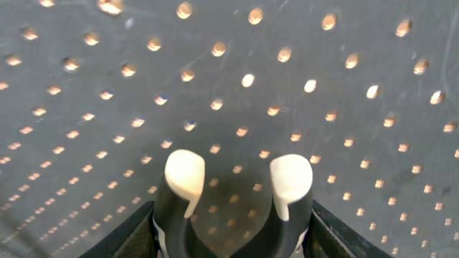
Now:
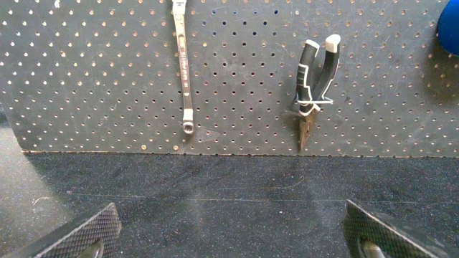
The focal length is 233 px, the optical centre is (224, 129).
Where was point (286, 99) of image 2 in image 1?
out of view
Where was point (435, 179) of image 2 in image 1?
out of view
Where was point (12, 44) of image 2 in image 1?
out of view
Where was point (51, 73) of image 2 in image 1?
out of view
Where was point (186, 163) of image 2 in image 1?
out of view
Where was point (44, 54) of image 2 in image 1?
out of view
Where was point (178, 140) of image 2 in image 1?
out of view
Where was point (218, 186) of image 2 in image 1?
out of view
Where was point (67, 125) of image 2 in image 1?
out of view
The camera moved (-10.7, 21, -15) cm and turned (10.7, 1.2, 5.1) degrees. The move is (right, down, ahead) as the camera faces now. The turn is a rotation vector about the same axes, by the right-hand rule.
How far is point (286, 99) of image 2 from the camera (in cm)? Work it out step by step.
Same point in image 1: out of view, so can't triangulate
Depth ≈ 33.4 cm
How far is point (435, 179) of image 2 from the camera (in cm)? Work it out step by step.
Same point in image 1: out of view, so can't triangulate
Depth ≈ 32.6 cm
